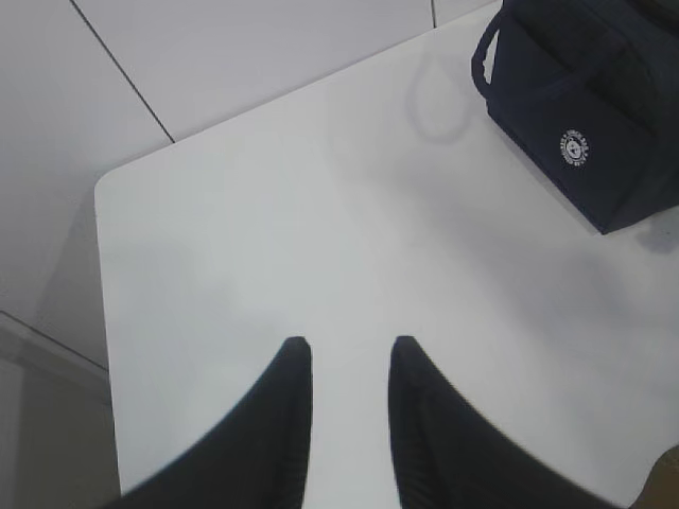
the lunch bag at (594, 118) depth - 460 mm
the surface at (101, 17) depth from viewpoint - 596 mm
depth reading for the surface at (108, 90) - 657 mm
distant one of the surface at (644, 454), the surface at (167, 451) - The surface at (167, 451)
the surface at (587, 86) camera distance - 447 mm
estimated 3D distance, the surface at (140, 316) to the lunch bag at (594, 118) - 521 mm
